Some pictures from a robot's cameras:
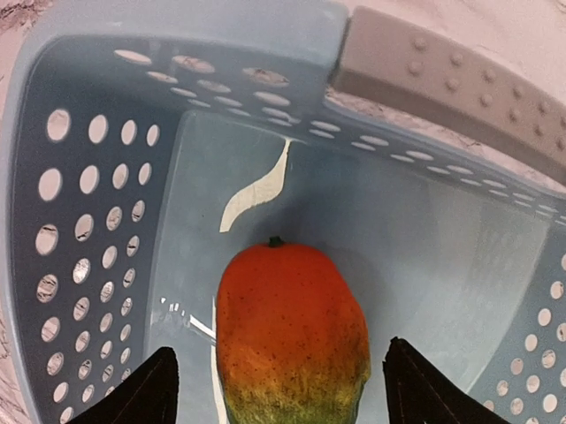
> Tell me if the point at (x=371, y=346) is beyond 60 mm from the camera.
Yes
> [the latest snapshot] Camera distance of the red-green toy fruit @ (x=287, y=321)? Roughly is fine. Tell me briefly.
The camera is 88 mm from the red-green toy fruit @ (x=287, y=321).
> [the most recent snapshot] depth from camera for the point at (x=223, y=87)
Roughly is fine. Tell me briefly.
Close to 69 mm.
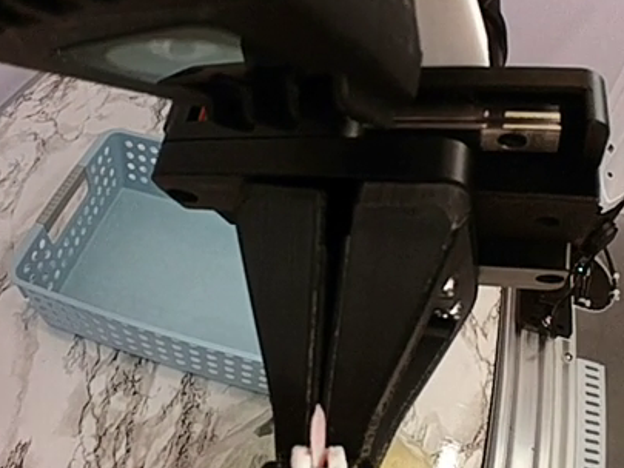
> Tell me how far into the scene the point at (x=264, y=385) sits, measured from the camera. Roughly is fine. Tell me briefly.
That's 422 mm.
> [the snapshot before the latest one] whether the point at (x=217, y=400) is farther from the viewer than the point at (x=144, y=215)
Yes
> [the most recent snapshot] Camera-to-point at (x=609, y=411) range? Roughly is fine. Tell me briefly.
Roughly 472 mm.
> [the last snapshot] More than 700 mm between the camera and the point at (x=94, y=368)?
No
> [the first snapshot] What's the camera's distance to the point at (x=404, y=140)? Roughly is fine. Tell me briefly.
The camera is 72 mm from the point at (x=404, y=140).
